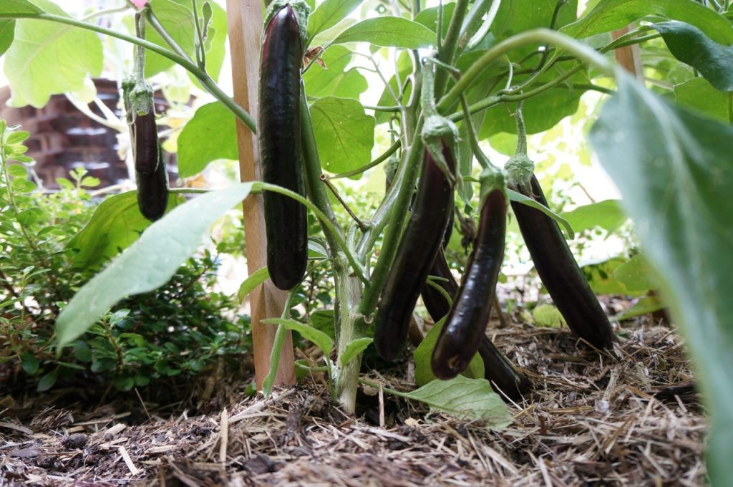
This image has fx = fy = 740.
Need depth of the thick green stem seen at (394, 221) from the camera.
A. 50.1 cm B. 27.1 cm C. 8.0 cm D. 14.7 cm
A. 50.1 cm
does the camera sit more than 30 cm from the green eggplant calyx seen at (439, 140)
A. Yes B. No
A. Yes
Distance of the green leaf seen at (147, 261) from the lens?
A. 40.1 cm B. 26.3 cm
A. 40.1 cm
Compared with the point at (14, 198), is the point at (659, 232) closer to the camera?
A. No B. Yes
B. Yes
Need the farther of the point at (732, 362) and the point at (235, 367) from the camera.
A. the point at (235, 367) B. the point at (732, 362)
A. the point at (235, 367)
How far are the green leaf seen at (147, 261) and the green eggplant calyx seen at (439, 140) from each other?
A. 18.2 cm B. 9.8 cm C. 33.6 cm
A. 18.2 cm
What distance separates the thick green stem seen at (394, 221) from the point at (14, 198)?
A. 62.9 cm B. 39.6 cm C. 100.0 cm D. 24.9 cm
B. 39.6 cm
